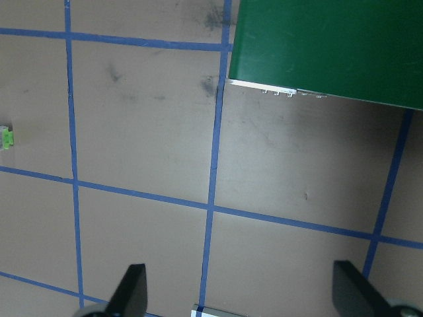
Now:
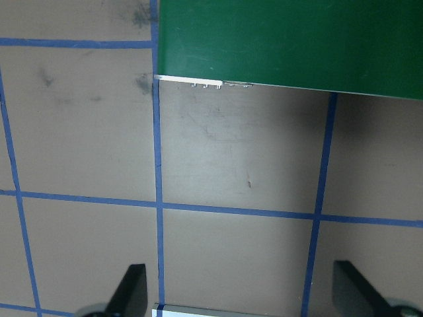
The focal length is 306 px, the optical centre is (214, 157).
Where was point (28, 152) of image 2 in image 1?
[89, 144]
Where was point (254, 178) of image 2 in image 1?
[311, 191]
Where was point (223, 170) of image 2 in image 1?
[279, 179]
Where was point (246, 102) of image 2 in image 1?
[312, 112]
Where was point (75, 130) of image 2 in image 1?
[136, 126]
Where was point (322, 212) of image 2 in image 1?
[382, 234]
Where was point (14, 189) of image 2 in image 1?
[71, 177]
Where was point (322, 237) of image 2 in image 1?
[378, 259]
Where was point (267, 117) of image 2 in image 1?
[333, 130]
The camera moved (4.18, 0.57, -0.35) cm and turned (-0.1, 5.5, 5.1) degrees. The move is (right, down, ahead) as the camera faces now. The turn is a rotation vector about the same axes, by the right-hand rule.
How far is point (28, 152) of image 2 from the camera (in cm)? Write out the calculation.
In image 1: (89, 144)
Lens distortion: small
With the camera's turn undone = (89, 144) rotated by (0.1, -5.5, -5.1) degrees = (53, 156)
Parallax in x = 53 - 28 = 25 px
Pixels from centre = 53 - 214 = -161 px
Depth = (focal length × move right - pixels from centre × move ahead) / parallax = (306 × 4.18 - (-161) × (-0.35)) / 25 = (1279.08 - 56.35) / 25 = 1222.73 / 25 = 48.9 cm
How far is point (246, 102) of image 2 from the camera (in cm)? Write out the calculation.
In image 1: (312, 112)
Lens distortion: small
With the camera's turn undone = (312, 112) rotated by (0.1, -5.5, -5.1) degrees = (276, 106)
Parallax in x = 276 - 246 = 30 px
Pixels from centre = 276 - 214 = 62 px
Depth = (focal length × move right - pixels from centre × move ahead) / parallax = (306 × 4.18 - 62 × (-0.35)) / 30 = (1279.08 - (-21.7)) / 30 = 1300.78 / 30 = 43.4 cm
